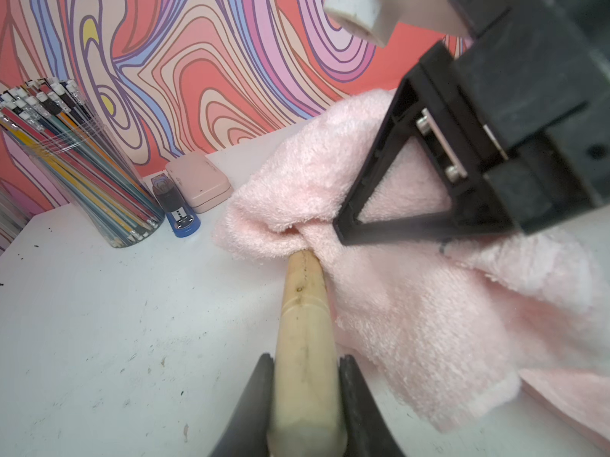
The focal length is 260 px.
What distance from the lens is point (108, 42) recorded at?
0.428m

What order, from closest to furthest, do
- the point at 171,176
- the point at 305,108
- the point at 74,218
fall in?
the point at 171,176 < the point at 74,218 < the point at 305,108

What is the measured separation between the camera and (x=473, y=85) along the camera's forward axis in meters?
0.067

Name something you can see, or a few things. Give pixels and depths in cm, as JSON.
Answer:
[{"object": "wooden-handled sickle", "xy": [304, 336], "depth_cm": 8.9}]

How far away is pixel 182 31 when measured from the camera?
17.72 inches

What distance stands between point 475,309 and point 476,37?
87 mm

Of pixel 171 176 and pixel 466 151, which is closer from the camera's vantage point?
pixel 466 151

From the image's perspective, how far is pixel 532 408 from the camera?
0.159 meters

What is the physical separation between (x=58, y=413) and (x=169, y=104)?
1.563 feet

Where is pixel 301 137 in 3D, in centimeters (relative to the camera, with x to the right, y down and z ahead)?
(-0.2, -4.7, 13.9)

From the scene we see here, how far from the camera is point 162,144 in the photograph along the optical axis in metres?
0.533

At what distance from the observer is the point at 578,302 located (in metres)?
0.086

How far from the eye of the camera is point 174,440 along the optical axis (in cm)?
18.5

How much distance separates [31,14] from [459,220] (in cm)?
64.0

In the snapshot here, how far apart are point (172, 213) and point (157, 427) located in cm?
22.5

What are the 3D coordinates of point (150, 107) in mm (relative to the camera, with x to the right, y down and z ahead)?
(-302, -222, 493)

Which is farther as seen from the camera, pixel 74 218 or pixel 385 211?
pixel 74 218

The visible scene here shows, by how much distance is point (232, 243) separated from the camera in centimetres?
16.1
